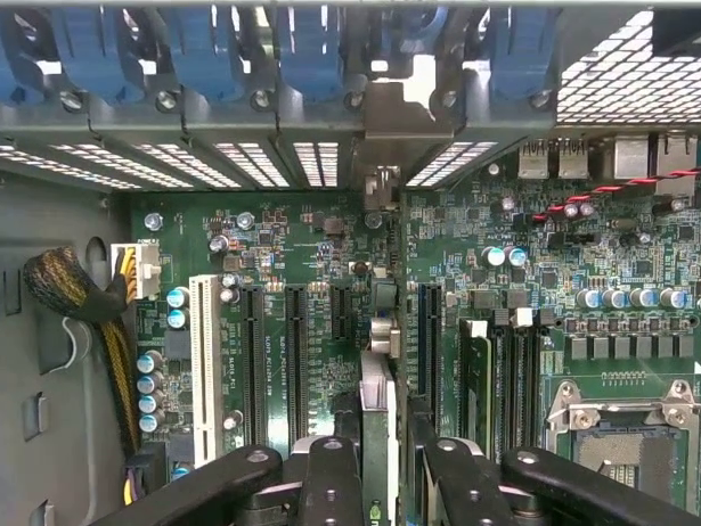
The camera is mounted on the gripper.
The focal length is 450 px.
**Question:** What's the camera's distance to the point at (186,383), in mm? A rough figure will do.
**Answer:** Looks like 205 mm.

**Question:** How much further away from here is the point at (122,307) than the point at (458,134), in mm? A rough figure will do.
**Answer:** My estimate is 54 mm.

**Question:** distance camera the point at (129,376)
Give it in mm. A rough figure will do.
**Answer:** The point at (129,376) sits about 196 mm away.

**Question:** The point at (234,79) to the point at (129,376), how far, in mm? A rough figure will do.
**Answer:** Close to 157 mm.

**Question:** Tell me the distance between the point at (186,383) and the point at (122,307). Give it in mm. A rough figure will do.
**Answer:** Approximately 61 mm.

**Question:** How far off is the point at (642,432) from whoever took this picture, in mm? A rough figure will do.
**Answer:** I'd estimate 211 mm.

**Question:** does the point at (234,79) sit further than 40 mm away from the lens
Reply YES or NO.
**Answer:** YES

